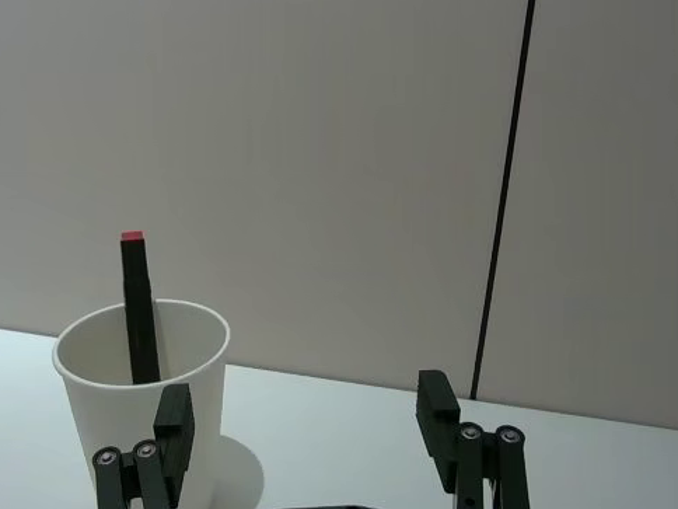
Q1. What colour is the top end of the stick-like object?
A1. The top end is red.

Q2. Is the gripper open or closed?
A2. Open

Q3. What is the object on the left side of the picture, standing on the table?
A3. It is a plain white cup with a dark stick-like object in it.

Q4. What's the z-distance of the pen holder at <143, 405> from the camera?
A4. 0.245 m, roughly.

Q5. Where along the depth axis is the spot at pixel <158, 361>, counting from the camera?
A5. Roughly 0.320 m.

